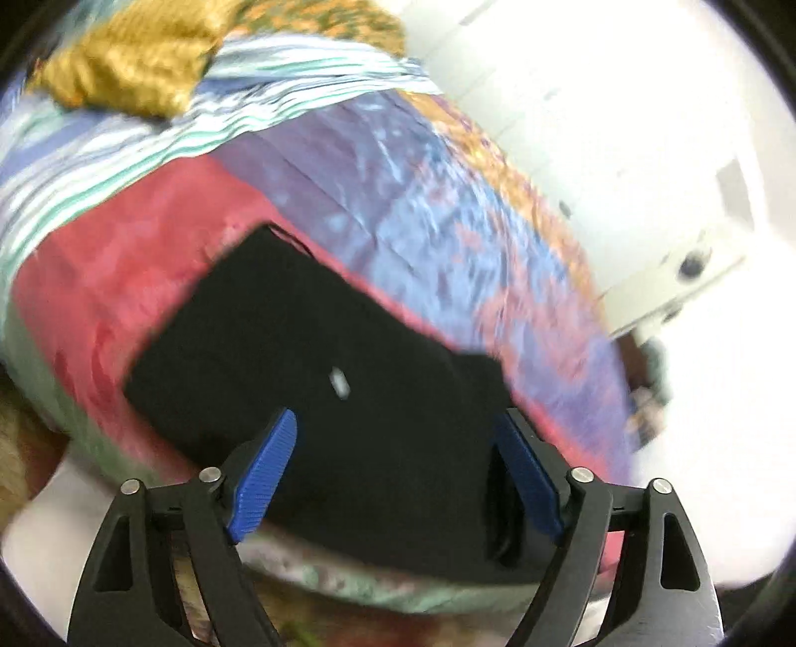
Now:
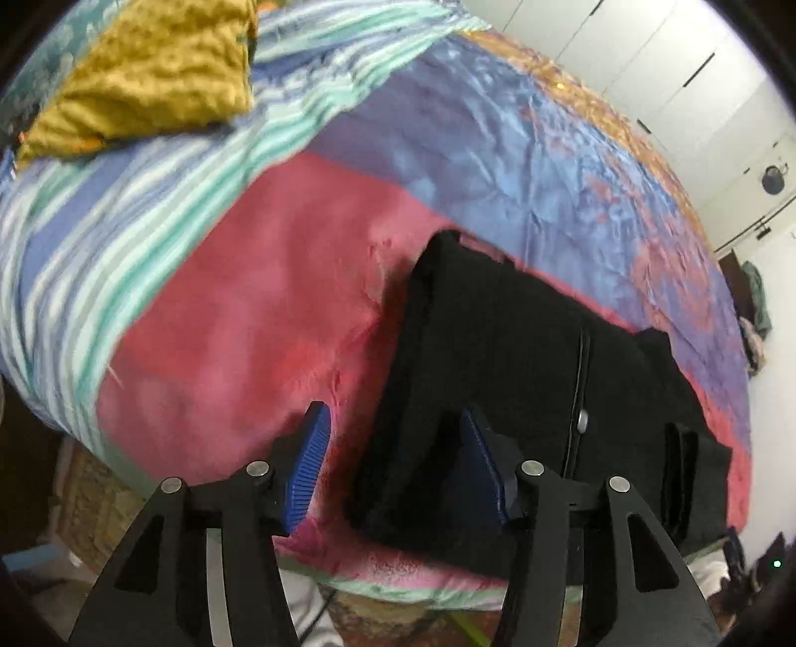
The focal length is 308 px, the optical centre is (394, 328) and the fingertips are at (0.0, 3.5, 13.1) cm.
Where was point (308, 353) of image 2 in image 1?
[152, 276]
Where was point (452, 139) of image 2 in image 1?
[326, 169]
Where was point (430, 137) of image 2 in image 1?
[308, 164]
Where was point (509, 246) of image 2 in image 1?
[340, 255]
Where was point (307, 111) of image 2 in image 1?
[226, 125]
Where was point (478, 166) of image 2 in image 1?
[339, 193]
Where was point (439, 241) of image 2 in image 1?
[260, 229]
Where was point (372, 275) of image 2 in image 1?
[214, 242]
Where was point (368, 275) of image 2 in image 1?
[211, 241]
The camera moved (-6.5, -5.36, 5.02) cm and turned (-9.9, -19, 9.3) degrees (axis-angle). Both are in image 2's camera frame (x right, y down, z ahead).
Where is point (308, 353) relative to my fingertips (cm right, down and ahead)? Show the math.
Match in image 1: (152, 276)
Lens distortion: large, but it mostly cancels out here
Corrected for the turn = (152, 276) rotated by (9.9, 19, -9.3) degrees = (274, 260)
Shift in y = 260 - 353 = -93 px
Pixels from centre = 260 - 328 = -68 px
Depth = (focal length * move down - pixels from centre * move ahead) / shift = (308 * (-5.36) - (-68) * 5.02) / (-93) = (-1650.88 - (-341.36)) / (-93) = -1309.52 / (-93) = 14.1 cm
Right of the camera = (x - centre x) * depth / focal length = (308 - 394) * 14.1 / 308 = -3.9 cm
Down from the camera = (y - centre y) * depth / focal length = (353 - 328) * 14.1 / 308 = 1.1 cm
From the fingertips = (right, down, depth) - fingertips = (-3.9, 1.1, 14.1) - (0.0, 3.5, 13.1) = (-3.9, -2.4, 1.0) cm
Between the fingers? no
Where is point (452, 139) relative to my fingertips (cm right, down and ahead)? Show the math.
Match in image 1: (326, 169)
Lens distortion: too large to triangulate
Depth ≈ 25.2 cm
Right of the camera ≈ 5.7 cm
Down from the camera ≈ -18.2 cm
From the fingertips = (right, down, depth) - fingertips = (5.7, -18.2, 25.2) - (0.0, 3.5, 13.1) = (5.7, -21.7, 12.1) cm
Between the fingers? no
